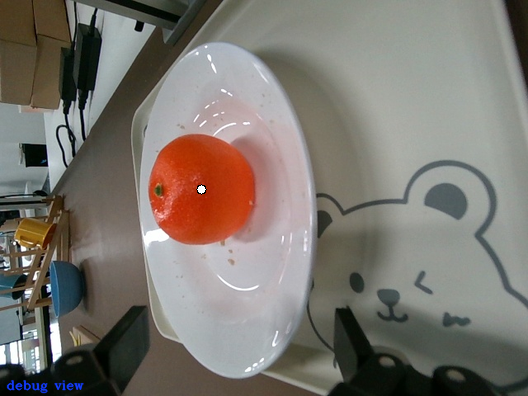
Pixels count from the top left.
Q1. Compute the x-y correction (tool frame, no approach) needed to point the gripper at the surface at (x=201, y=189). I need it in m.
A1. 0.027 m to the left / 0.063 m up.

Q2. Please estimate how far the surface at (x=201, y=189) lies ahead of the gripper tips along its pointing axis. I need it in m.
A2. Approximately 0.031 m.

